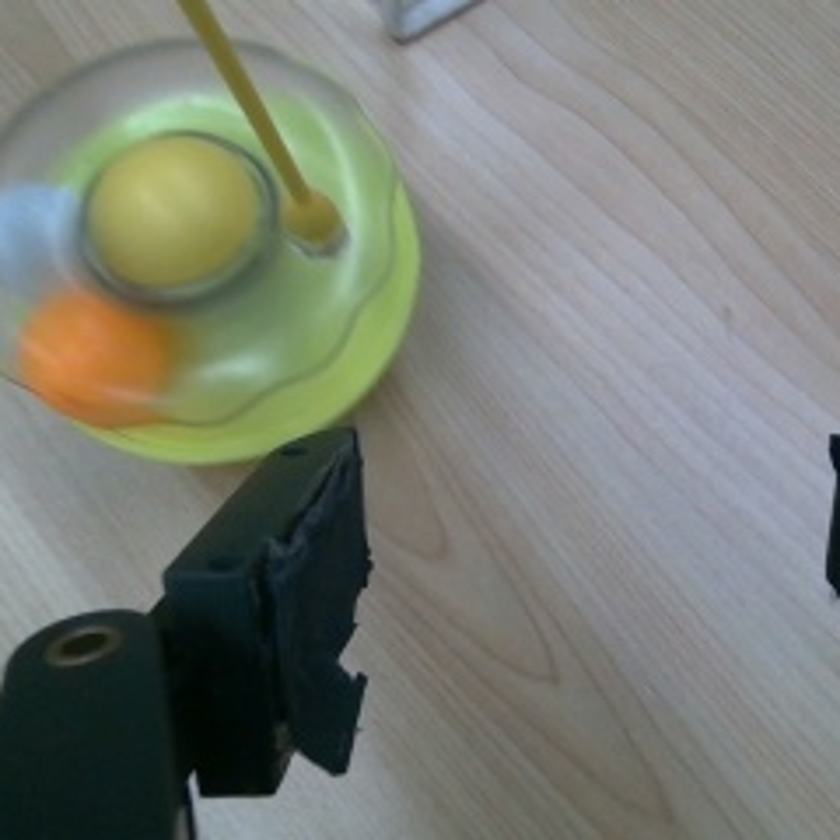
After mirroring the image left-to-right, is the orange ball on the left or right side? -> right
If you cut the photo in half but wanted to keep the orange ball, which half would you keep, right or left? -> left
